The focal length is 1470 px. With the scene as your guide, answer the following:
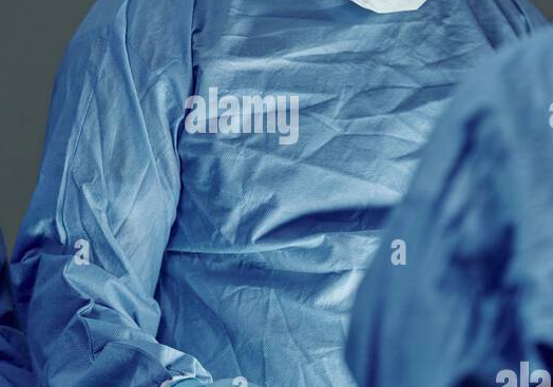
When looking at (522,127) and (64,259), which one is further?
(64,259)

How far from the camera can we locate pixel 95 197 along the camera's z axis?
6.24ft

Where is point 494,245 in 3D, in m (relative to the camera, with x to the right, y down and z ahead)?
(0.20, 0.05, 1.34)

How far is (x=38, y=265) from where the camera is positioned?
6.30ft

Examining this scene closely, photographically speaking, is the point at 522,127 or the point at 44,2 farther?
the point at 44,2

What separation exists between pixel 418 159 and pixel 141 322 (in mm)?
418

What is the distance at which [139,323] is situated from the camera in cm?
190

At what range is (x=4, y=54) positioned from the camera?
6.57ft

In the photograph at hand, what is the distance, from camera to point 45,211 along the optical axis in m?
1.92

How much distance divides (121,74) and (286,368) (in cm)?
44

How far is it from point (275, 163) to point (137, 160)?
0.18 meters

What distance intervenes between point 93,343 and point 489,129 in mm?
712

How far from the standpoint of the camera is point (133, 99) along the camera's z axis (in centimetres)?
193

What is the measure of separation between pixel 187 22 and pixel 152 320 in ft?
1.32

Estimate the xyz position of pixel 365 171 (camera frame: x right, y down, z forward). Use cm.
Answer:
(12, -3, 192)

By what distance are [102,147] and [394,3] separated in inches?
17.1

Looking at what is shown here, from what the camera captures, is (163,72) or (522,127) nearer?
(522,127)

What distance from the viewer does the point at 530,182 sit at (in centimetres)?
133

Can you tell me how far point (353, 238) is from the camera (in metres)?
1.90

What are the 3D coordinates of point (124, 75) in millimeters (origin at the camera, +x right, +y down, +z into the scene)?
(-202, -157, 1936)

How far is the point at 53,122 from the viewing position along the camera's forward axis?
1957 millimetres
